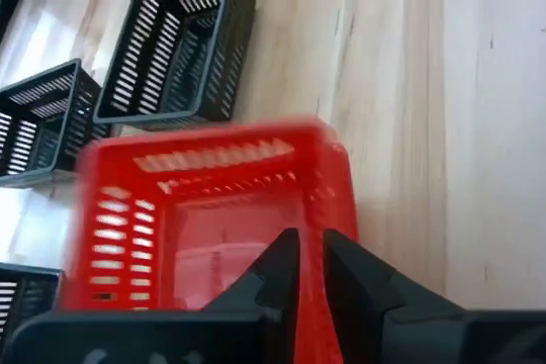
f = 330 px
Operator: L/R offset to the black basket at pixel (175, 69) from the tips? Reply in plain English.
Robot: 11.4 cm left to line up with the black basket at pixel (175, 69).
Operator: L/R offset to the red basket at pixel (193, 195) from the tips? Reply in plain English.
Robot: 6.7 cm left to line up with the red basket at pixel (193, 195).
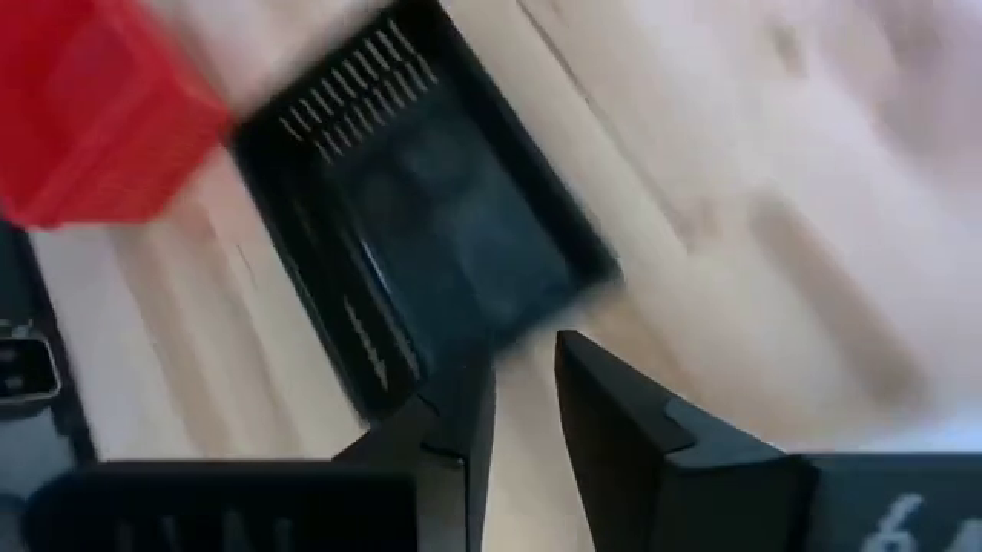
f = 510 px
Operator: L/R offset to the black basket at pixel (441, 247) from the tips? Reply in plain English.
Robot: 3.4 cm left to line up with the black basket at pixel (441, 247).
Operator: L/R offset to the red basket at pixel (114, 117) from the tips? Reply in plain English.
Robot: 18.8 cm left to line up with the red basket at pixel (114, 117).
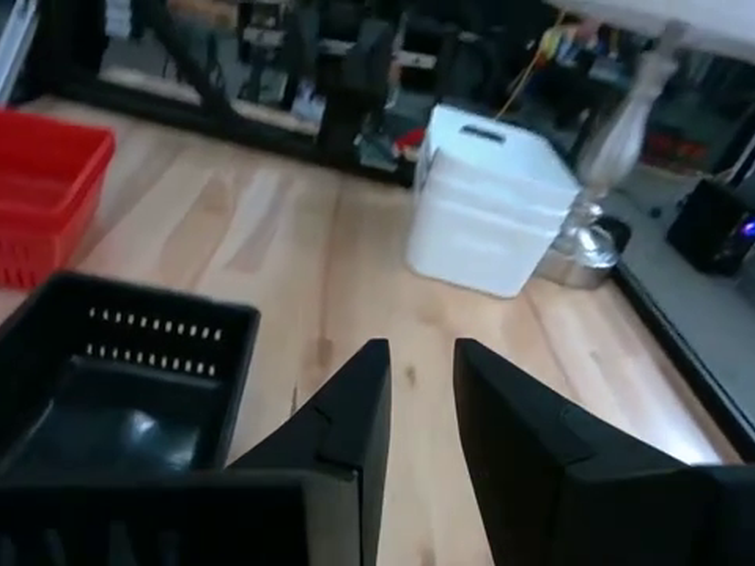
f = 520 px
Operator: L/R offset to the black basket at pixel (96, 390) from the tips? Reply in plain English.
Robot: 16.6 cm left to line up with the black basket at pixel (96, 390).
